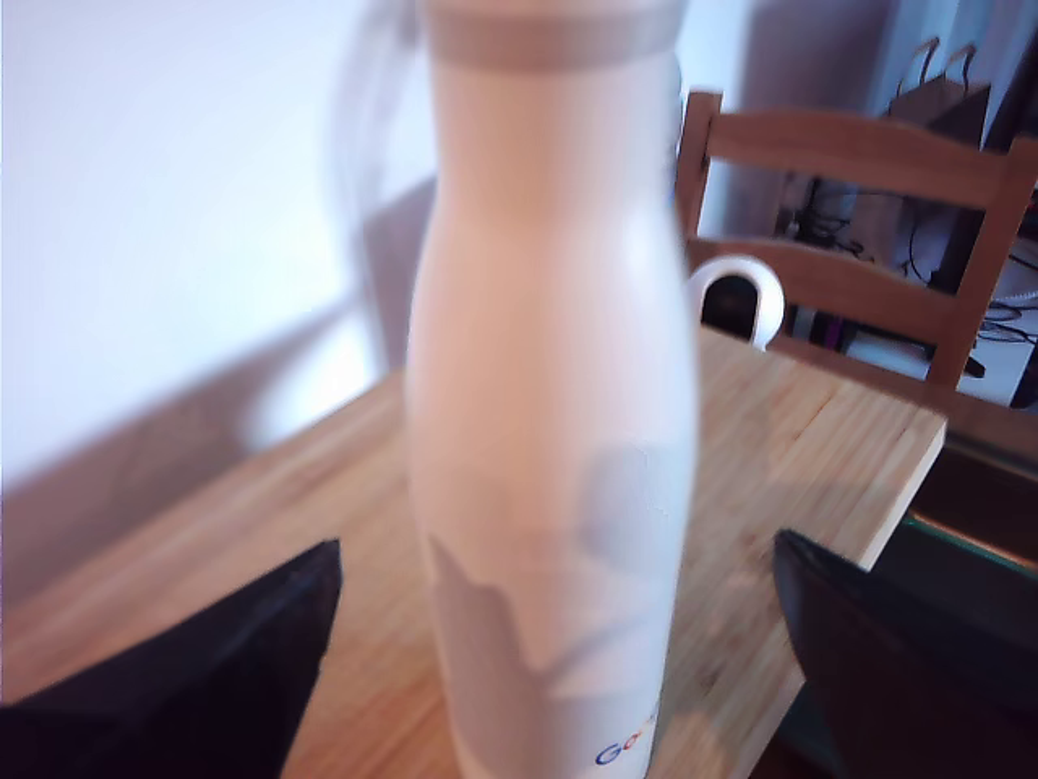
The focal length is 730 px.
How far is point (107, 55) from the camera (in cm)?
36.8
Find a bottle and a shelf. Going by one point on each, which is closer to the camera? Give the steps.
Bottle: at (553, 422), depth ≈ 14.0 cm
Shelf: at (811, 438), depth ≈ 38.8 cm
Compare the depths: 14.0 < 38.8
Closer to the camera: bottle
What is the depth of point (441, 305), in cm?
13.9
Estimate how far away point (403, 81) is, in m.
0.516
